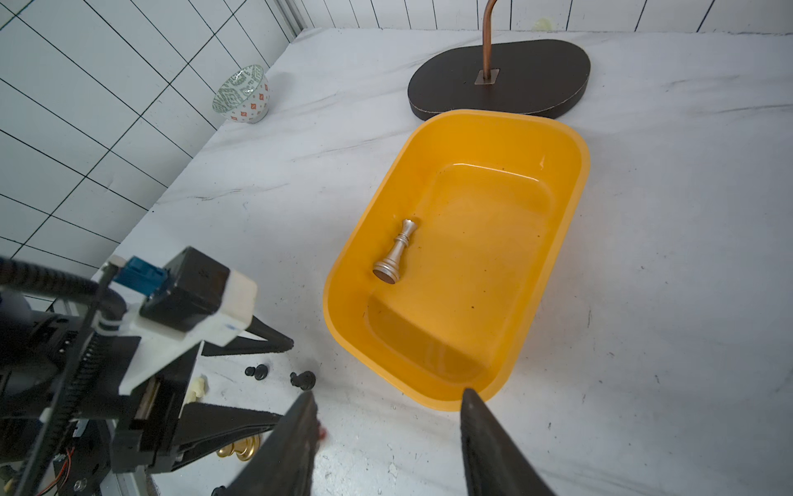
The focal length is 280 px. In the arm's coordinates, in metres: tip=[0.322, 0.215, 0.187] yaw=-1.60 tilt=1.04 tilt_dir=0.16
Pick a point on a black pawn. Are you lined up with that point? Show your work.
Black pawn: pixel (304, 381)
Going straight down, the gripper lands at: (449, 420)
Offset right in the picture ≈ -0.141 m
Offset up in the picture ≈ 0.033 m
Picture right, in the arm's axes = (cos(yaw), sin(yaw)) = (cos(-1.60), sin(-1.60)) = (-0.029, -1.000)
Picture up, in the arm's axes = (-sin(yaw), cos(yaw)) = (1.000, -0.029)
Move = offset right * picture right + offset up * picture up = -0.141 * (-0.029, -1.000) + 0.033 * (1.000, -0.029) = (0.037, 0.140) m
Target = tip + move = (0.322, 0.215) + (0.037, 0.140) = (0.359, 0.355) m
Length of the move = sqrt(0.037^2 + 0.140^2) = 0.145 m
Lined up (within 0.02 m)? 0.145 >= 0.02, so no
